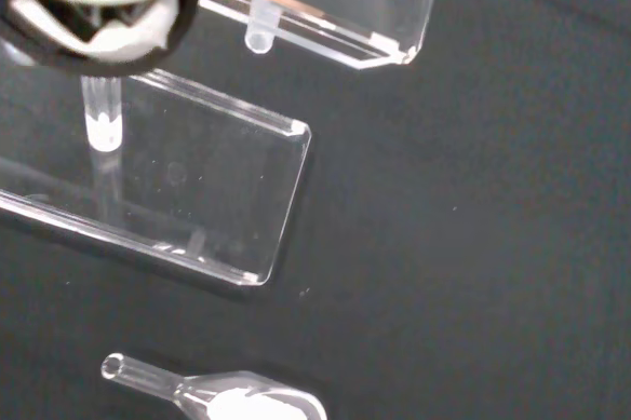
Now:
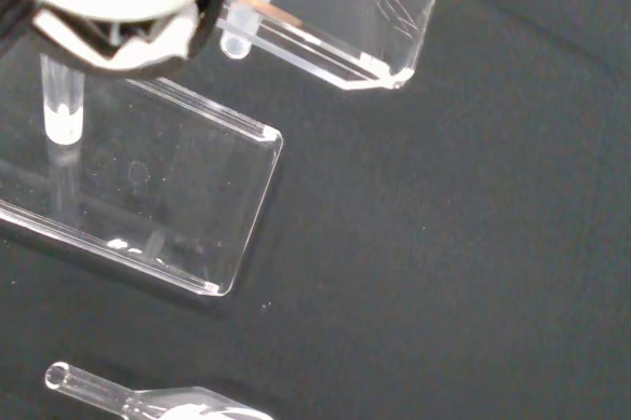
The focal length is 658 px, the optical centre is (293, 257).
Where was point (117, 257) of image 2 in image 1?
[161, 254]
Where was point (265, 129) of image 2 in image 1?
[293, 123]
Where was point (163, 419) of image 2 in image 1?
[213, 403]
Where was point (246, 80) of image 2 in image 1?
[272, 78]
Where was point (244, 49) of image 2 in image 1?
[268, 43]
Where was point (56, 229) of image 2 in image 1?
[104, 231]
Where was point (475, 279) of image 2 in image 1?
[510, 256]
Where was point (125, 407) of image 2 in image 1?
[177, 393]
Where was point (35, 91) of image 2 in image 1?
[77, 103]
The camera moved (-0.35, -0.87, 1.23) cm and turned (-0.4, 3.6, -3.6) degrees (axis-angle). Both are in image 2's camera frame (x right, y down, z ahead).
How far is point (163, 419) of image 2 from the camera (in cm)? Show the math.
Match in image 1: (213, 403)
Lens distortion: small
Corrected for the turn = (213, 403) rotated by (0.4, -3.6, 3.6) degrees = (162, 393)
Shift in y = 393 - 419 = -26 px
Pixels from centre = 393 - 257 = 136 px
Depth = (focal length * move down - pixels from centre * move ahead) / shift = (658 * (-0.87) - 136 * 1.23) / (-26) = (-572.46 - 167.28) / (-26) = -739.74 / (-26) = 28.5 cm
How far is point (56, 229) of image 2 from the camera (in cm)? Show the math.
Match in image 1: (104, 231)
Lens distortion: small
Corrected for the turn = (104, 231) rotated by (0.4, -3.6, 3.6) degrees = (61, 212)
Shift in y = 212 - 229 = -17 px
Pixels from centre = 212 - 257 = -45 px
Depth = (focal length * move down - pixels from centre * move ahead) / shift = (658 * (-0.87) - (-45) * 1.23) / (-17) = (-572.46 - (-55.35)) / (-17) = -517.11 / (-17) = 30.4 cm
